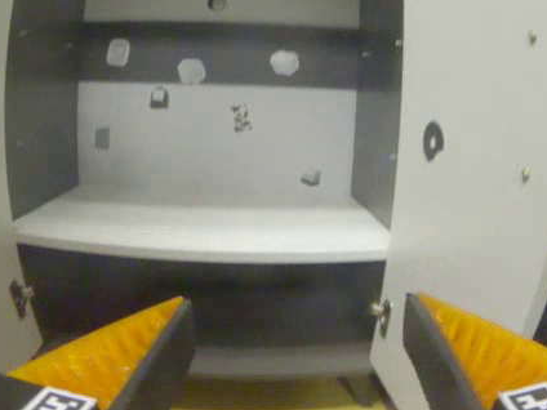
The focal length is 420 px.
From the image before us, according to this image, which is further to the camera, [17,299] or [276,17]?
[276,17]

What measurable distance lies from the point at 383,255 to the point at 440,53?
306mm

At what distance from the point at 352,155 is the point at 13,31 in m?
0.621

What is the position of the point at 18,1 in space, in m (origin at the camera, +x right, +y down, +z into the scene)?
(-0.345, -0.280, 0.405)

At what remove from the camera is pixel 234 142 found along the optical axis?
73.4 cm

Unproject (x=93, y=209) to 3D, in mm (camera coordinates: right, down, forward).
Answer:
(-277, 17, 596)

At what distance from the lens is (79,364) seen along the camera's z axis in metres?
0.106

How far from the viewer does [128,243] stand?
0.506 meters

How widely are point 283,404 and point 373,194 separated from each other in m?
0.411

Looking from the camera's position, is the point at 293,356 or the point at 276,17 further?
the point at 276,17

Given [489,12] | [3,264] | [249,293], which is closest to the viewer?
[489,12]

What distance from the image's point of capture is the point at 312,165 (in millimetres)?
763

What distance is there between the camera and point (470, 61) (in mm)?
304

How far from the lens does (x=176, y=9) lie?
0.648 meters

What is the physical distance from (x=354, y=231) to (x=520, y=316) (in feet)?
1.155

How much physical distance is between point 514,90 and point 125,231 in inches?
19.35

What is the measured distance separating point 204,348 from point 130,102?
1.600 feet

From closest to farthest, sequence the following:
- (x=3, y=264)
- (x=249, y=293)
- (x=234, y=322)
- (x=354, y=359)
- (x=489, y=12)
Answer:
(x=489, y=12) → (x=3, y=264) → (x=354, y=359) → (x=234, y=322) → (x=249, y=293)

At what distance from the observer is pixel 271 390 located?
2.044 feet

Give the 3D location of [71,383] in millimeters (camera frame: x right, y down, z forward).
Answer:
(-55, 58, 95)

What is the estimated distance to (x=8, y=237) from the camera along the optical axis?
467mm

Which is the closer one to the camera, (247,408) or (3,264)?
(3,264)

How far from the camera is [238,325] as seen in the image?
2.027 ft
